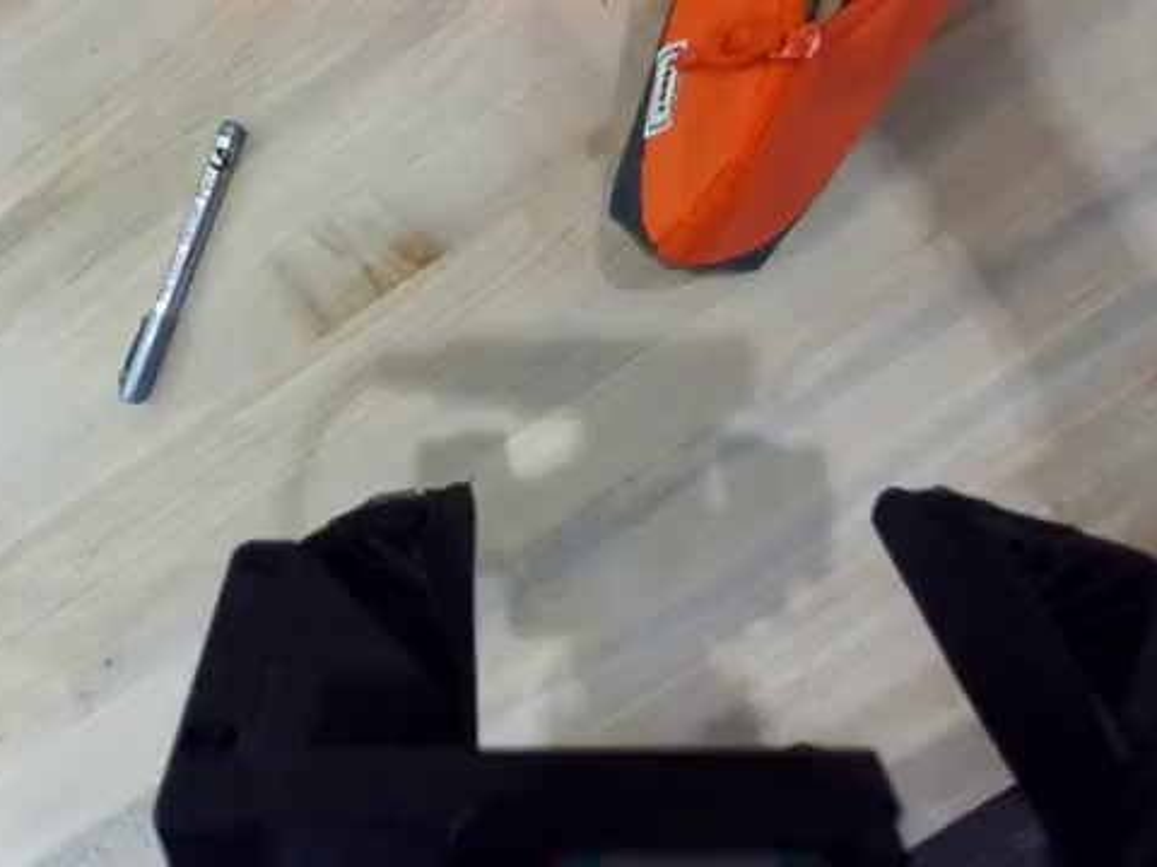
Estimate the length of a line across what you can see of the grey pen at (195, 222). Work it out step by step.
True span ≈ 14.3 cm
Endpoints: (128, 403), (233, 123)
Apparent span = √((233 - 128)² + (403 - 123)²) = 299 px
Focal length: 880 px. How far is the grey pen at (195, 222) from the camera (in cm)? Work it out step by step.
Depth = focal length · true span / apparent span = 880 · 14.3 / 299 = 42.1 cm
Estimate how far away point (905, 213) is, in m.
0.41
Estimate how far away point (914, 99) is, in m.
0.41
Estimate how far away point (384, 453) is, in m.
0.42
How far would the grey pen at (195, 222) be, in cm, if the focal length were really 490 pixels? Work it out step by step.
Depth = focal length · true span / apparent span = 490 · 14.3 / 299 = 23.4 cm
